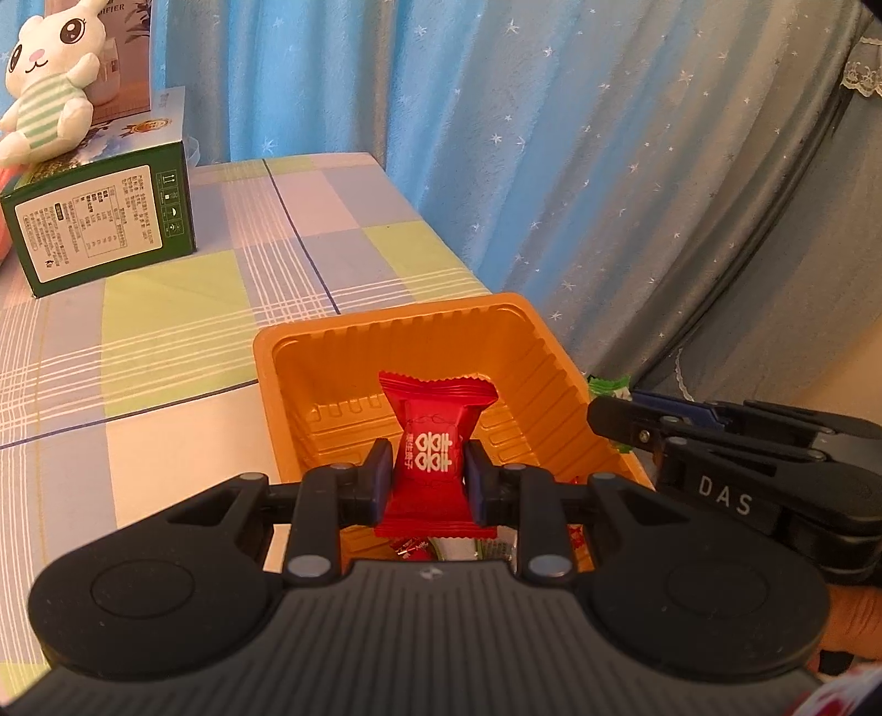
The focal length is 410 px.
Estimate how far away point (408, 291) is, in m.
0.410
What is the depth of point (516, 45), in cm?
53.9
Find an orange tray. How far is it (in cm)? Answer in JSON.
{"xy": [326, 406], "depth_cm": 30.3}
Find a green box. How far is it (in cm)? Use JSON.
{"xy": [102, 210], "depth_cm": 28.1}
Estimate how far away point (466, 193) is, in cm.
77.0
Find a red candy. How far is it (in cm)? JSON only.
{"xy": [436, 413], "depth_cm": 14.6}
